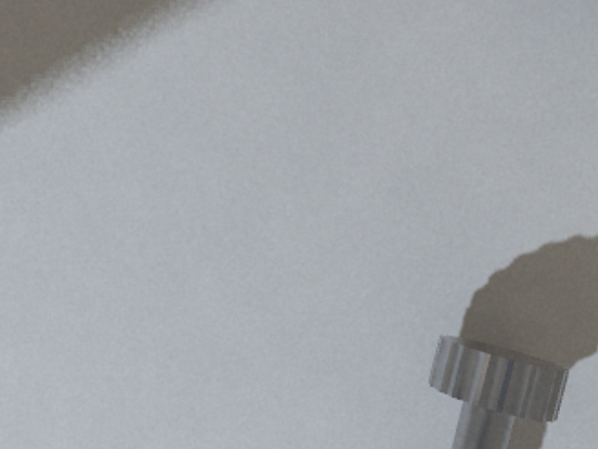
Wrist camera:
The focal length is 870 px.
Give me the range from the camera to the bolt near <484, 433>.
25.5 centimetres

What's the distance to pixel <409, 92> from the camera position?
28.1 centimetres

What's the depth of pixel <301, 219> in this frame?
28.0 centimetres

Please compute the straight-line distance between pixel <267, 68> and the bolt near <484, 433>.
13.0 centimetres

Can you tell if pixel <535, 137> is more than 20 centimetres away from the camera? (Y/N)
Y

